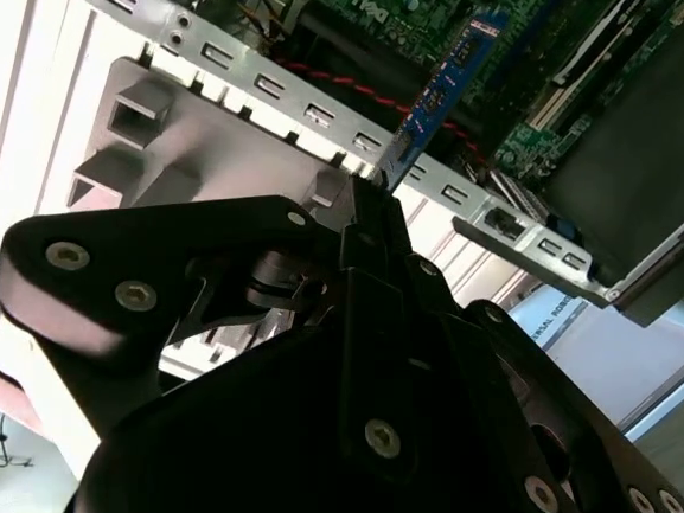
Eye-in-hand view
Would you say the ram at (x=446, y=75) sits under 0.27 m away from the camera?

Yes.

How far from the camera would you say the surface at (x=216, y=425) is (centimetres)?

6.4

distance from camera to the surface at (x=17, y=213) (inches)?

15.6

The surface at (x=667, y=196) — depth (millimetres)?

250

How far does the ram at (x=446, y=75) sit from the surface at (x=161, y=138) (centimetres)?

27.3

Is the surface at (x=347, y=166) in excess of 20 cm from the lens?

Yes.

